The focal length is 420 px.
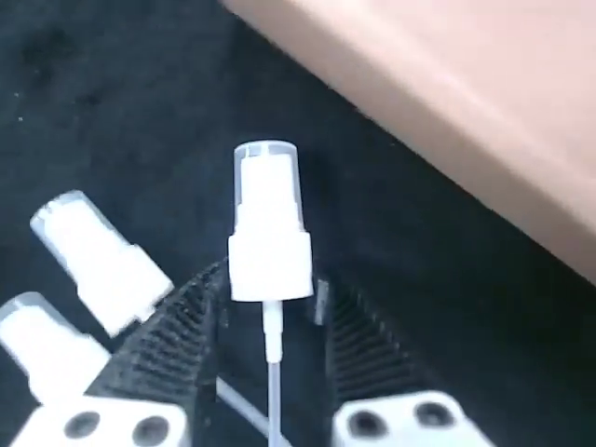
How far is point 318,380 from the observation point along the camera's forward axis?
138 mm

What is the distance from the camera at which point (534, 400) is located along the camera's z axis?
0.448 feet

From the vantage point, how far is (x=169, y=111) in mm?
140

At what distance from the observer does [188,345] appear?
0.099 m

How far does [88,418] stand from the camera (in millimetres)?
78

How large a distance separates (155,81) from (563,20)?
0.122 m

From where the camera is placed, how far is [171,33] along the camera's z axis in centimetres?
13.8

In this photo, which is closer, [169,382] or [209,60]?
[169,382]

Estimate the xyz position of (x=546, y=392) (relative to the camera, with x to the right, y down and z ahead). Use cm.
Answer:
(7.8, 5.5, 13.6)

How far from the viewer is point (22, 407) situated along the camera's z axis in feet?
0.491

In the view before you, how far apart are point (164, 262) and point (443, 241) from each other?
0.094 m

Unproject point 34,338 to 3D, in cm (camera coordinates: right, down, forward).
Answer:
(-9.2, 3.9, 14.2)

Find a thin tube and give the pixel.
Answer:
(272, 390)

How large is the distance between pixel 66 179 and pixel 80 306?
4.5 centimetres

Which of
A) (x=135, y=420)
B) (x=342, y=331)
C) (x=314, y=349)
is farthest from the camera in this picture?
(x=314, y=349)

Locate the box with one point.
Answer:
[446,112]

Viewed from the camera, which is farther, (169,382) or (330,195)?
(330,195)

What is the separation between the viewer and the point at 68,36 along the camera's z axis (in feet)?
0.464

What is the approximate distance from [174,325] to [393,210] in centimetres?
7.5
